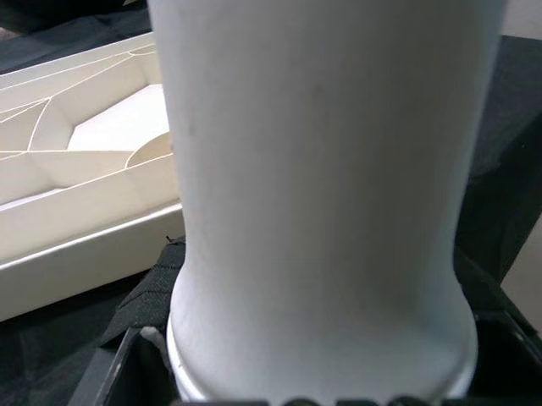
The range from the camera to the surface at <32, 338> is 154 millimeters.
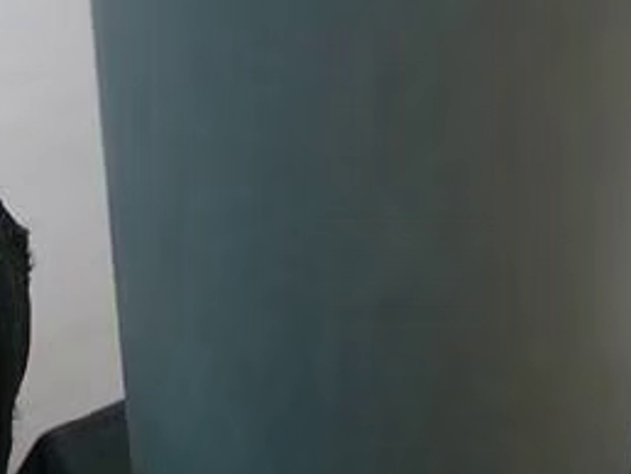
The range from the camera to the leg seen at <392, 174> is 55 millimeters.
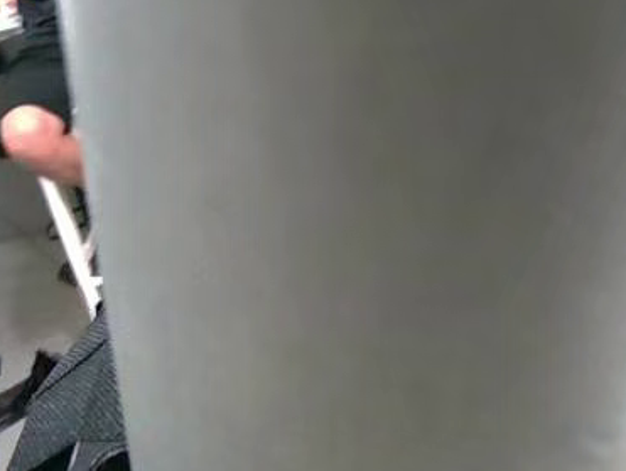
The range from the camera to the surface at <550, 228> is 45 millimeters.
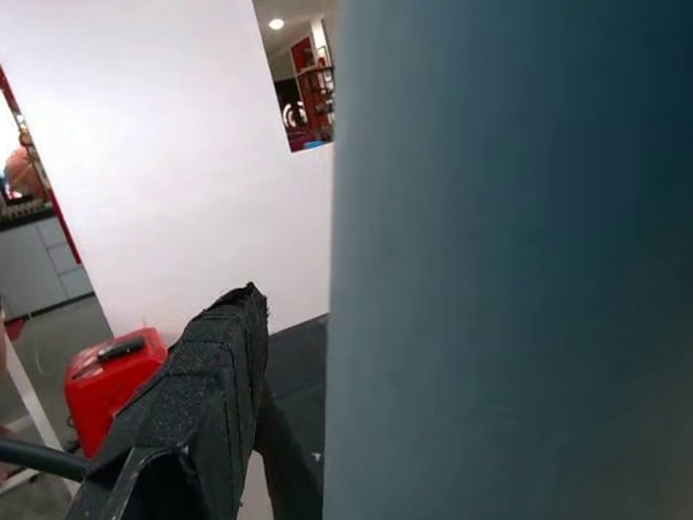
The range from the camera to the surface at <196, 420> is 65 millimeters.
